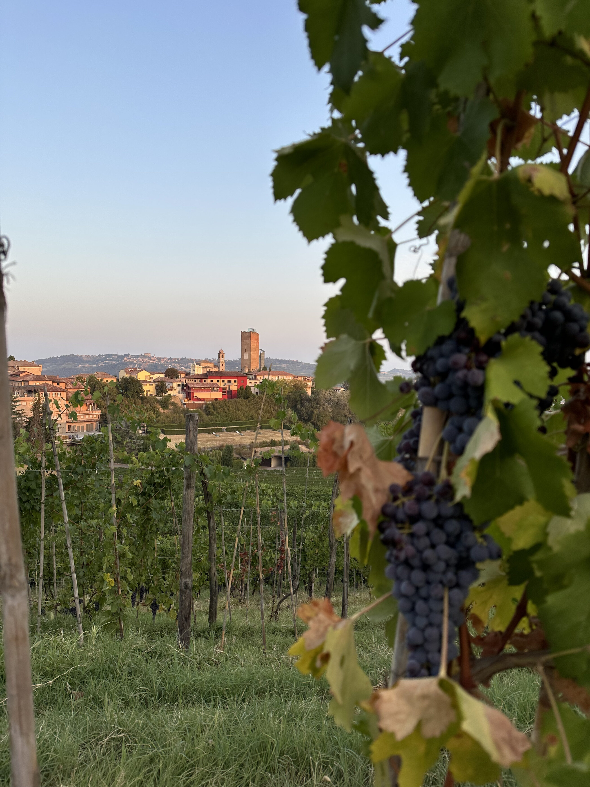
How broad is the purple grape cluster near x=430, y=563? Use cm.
~10.6 centimetres.
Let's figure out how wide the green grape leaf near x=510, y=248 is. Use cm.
~10.9 centimetres.
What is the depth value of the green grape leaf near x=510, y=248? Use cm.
~64.4 centimetres.
